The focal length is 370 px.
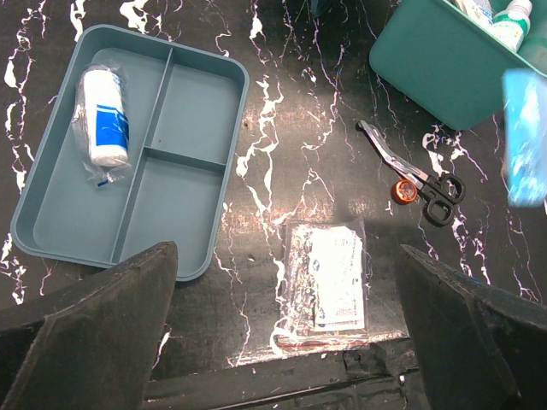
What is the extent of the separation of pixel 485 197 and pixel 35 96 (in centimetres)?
47.5

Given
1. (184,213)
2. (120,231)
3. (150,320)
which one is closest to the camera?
(150,320)

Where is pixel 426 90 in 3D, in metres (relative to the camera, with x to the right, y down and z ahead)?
(0.168, -0.125, 0.396)

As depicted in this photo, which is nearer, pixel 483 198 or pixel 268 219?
pixel 268 219

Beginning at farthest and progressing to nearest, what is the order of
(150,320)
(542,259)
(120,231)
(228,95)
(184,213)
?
(542,259)
(228,95)
(184,213)
(120,231)
(150,320)

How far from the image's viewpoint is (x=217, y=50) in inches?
15.44

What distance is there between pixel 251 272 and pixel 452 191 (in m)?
0.24

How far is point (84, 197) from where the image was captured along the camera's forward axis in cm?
33.2

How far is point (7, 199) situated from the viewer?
323mm

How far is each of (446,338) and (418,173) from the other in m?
0.33

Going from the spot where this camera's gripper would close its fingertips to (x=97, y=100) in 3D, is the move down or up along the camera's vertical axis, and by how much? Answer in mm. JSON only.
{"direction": "up", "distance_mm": 110}

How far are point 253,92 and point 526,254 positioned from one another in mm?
356

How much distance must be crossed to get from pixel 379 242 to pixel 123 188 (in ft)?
0.83

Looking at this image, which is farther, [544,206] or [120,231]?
[544,206]

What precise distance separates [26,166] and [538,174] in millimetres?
394

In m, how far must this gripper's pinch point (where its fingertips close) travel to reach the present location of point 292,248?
0.21

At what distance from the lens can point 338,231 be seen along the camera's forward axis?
1.171 feet

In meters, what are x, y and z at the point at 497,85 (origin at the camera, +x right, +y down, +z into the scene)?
(0.213, -0.113, 0.339)

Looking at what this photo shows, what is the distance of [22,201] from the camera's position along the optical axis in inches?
11.74

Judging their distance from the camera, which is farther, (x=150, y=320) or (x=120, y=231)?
(x=120, y=231)

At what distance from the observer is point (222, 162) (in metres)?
0.36

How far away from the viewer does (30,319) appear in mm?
74

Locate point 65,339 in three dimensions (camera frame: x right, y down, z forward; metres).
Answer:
(-0.043, 0.028, 0.077)

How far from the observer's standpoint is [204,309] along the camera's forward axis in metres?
0.33

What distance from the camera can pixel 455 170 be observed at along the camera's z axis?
16.27 inches

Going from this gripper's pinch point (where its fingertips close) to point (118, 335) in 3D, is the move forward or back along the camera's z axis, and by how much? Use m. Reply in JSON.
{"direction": "back", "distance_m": 0.049}

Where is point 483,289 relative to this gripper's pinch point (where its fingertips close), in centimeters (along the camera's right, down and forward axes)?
(5.1, 0.3, -5.5)
